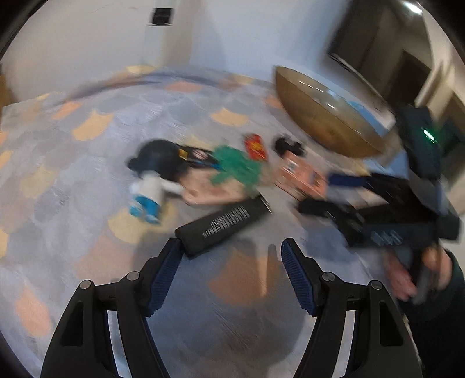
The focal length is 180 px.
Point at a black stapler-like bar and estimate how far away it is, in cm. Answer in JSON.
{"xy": [222, 224], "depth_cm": 12.9}
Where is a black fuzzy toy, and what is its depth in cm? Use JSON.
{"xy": [288, 145], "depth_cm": 21.2}
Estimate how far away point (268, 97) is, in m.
0.321
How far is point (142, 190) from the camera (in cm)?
11.4
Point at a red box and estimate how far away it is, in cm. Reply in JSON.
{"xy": [256, 147], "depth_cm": 19.8}
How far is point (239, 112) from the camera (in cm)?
25.7
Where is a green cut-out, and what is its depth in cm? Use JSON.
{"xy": [237, 169], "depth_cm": 15.1}
